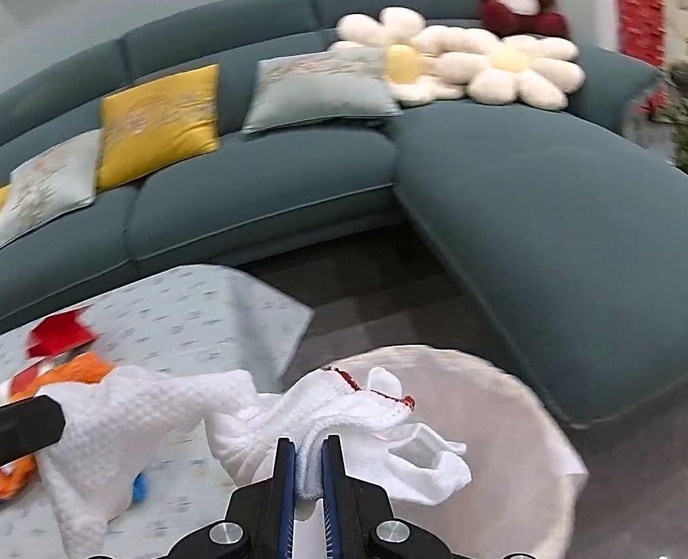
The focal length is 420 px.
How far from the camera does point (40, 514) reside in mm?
281

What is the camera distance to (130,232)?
932 mm

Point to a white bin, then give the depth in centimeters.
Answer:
(529, 436), 30.2 centimeters

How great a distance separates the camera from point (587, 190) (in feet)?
2.277

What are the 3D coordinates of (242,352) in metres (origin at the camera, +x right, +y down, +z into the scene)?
(-0.112, 0.079, 0.447)

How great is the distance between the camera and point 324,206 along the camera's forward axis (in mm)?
1010

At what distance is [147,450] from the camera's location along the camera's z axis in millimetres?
137

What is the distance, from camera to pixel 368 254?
1321 millimetres

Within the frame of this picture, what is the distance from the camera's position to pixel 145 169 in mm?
1113

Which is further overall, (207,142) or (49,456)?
(207,142)

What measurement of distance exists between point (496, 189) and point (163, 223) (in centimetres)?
74.0

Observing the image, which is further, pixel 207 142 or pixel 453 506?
pixel 207 142

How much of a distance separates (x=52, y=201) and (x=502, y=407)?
1241 millimetres

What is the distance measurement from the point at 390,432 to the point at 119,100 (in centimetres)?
147.1

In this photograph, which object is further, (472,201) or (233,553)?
(472,201)

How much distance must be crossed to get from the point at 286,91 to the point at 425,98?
44.4cm

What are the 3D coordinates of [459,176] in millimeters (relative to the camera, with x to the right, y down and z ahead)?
(232, -213, 806)

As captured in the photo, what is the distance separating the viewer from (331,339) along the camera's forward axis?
1.050 meters
